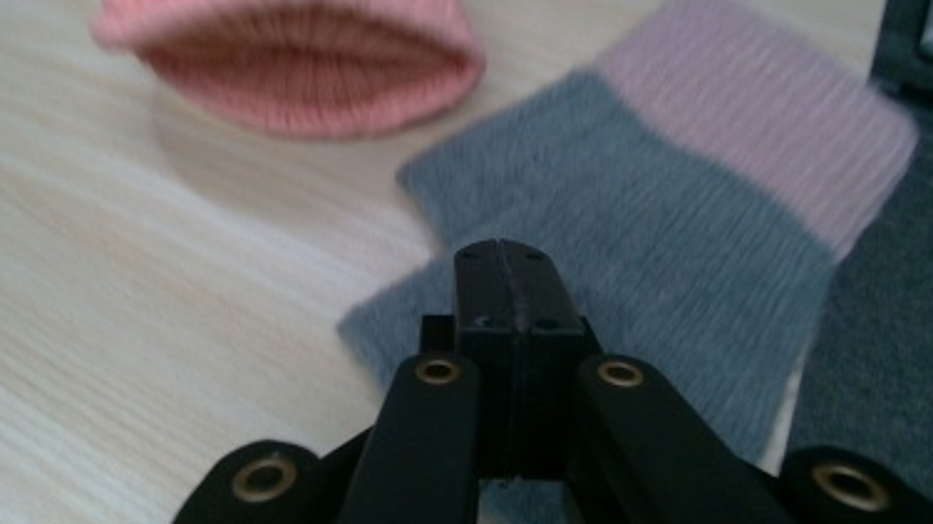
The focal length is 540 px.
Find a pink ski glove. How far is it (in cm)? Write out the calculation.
Location: (291, 40)
Edges: (98, 42), (477, 42)
Size in pixels = 477 - 98 = 379 px
Real size ≈ 9.3 cm
Depth = focal length × real size / size in pixels = 540 × 9.3 / 379 = 13.3 cm
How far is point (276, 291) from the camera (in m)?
0.136
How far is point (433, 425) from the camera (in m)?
0.060
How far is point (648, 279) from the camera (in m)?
0.122
